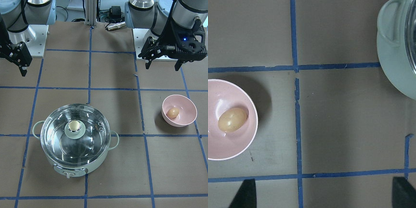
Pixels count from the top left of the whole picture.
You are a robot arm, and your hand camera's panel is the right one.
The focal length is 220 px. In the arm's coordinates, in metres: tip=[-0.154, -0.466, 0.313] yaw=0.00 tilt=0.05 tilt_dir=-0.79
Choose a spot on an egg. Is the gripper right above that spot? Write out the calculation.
Egg: at (232, 119)
Spot straight below the gripper: (306, 110)
Gap right in the image ≈ -0.144 m
Gap up in the image ≈ -0.008 m
Image right, in the arm's axes = (cos(yaw), sin(yaw)) = (cos(0.00), sin(0.00)) = (1.000, 0.000)
Image up, in the arm's axes = (-sin(yaw), cos(yaw)) = (0.000, 1.000)
Move = gap right × image right + gap up × image up = -0.144 × (1.000, 0.000) + (-0.008) × (0.000, 1.000) = (-0.144, -0.008) m
Goal = tip + move = (-0.154, -0.466) + (-0.144, -0.008) = (-0.298, -0.474) m
Distance to move = √((-0.144)² + (-0.008)²) = 0.144 m
Lined up (within 0.02 m)? 0.144 ≥ 0.02, so no
